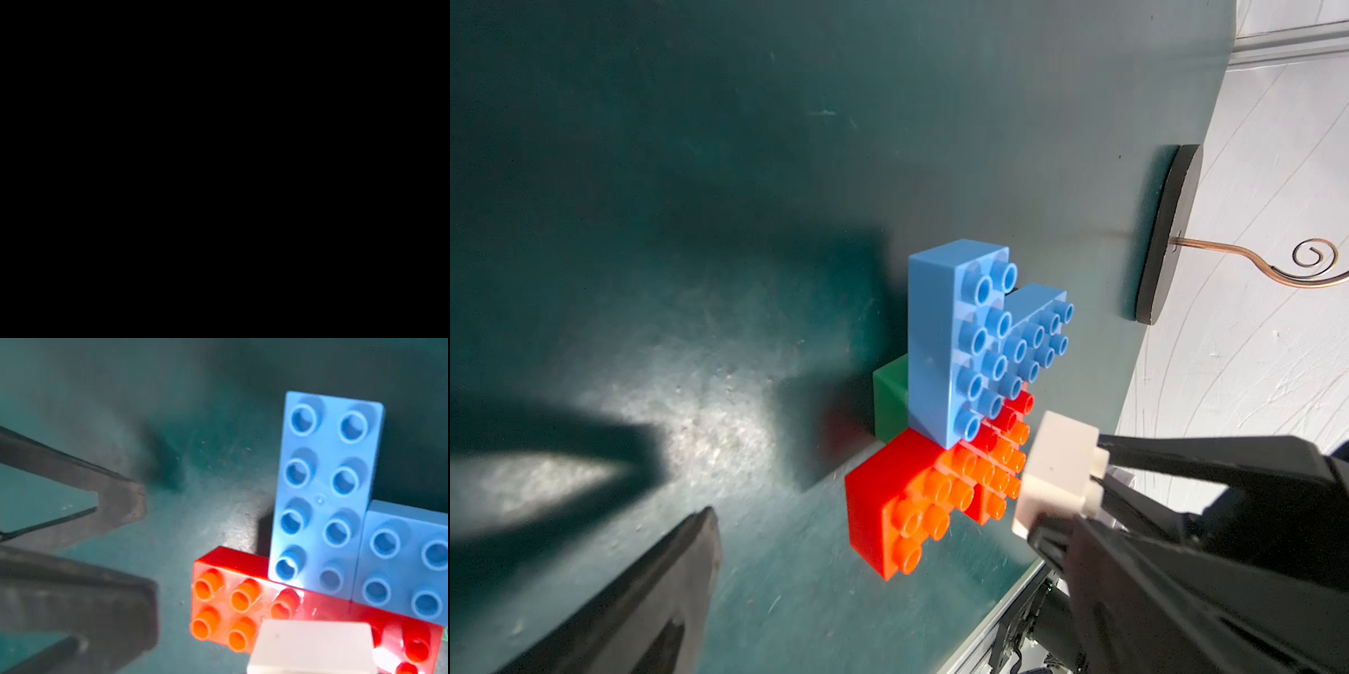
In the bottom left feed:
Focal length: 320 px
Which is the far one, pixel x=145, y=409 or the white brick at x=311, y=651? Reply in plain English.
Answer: Pixel x=145, y=409, I'd say.
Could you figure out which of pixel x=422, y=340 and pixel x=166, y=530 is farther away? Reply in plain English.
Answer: Pixel x=166, y=530 is farther.
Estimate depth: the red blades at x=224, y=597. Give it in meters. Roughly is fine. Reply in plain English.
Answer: Estimated at 0.14 metres.
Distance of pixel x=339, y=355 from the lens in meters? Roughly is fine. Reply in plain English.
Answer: Around 0.14 metres.
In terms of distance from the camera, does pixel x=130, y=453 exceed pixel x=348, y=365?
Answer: Yes.
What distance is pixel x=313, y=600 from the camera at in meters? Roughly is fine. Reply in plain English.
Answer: About 0.12 metres.
